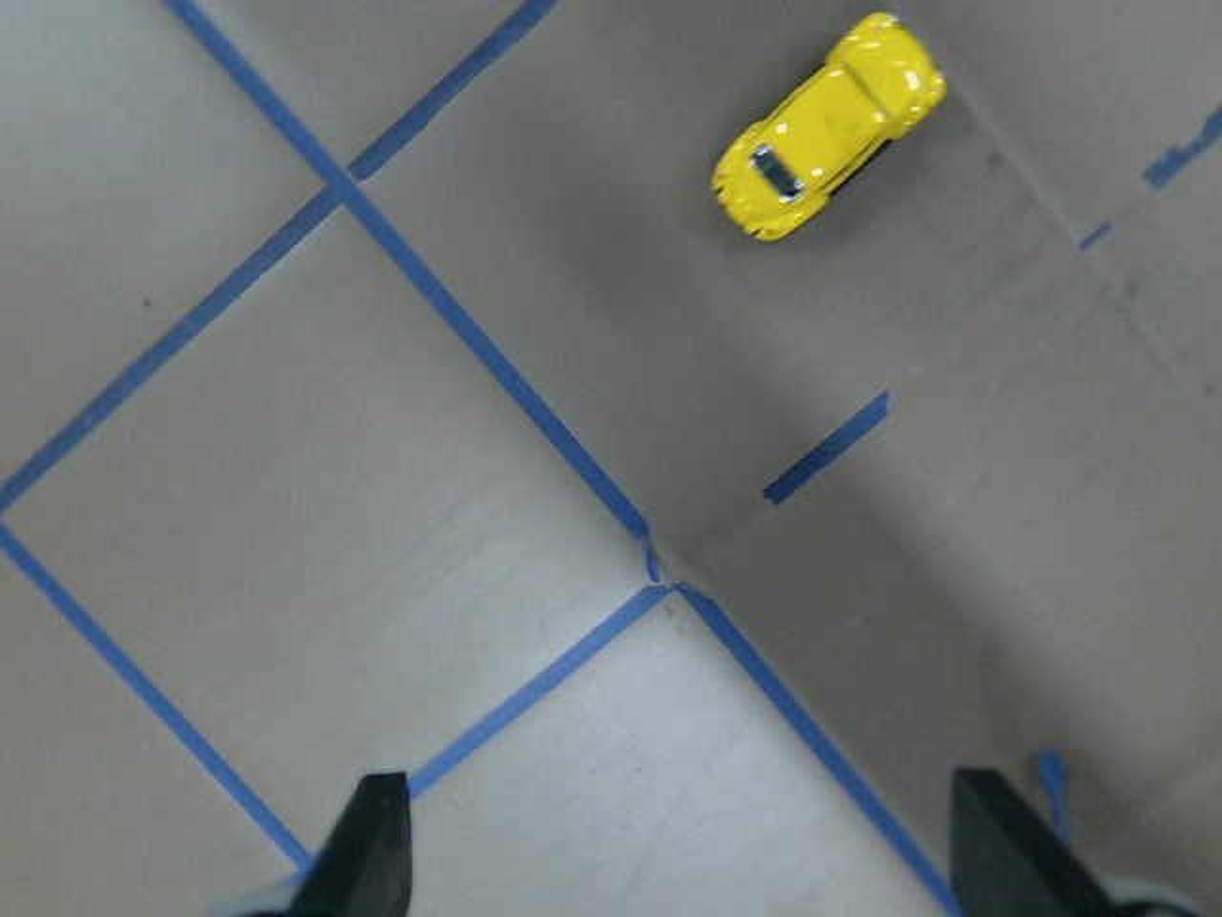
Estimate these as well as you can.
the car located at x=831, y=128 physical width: 4 cm
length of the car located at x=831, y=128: 11 cm
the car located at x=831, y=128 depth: 38 cm
